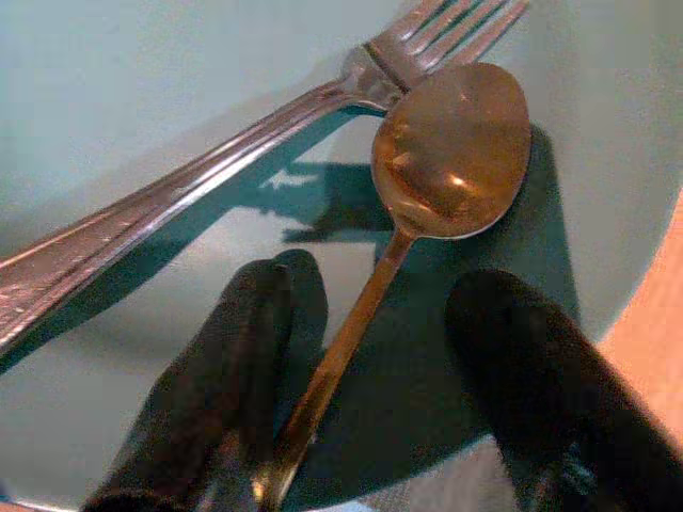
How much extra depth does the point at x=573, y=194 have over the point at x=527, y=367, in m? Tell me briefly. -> Estimated 0.032 m.
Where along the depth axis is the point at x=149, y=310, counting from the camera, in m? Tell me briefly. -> Roughly 0.101 m.
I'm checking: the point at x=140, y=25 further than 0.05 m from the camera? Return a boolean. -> True
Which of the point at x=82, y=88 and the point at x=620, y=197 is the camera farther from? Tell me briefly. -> The point at x=82, y=88 is the more distant one.
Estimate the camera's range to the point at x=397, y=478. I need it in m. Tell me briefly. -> Looks like 0.082 m.
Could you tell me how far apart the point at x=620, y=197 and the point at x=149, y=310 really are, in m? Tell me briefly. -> Close to 0.109 m.
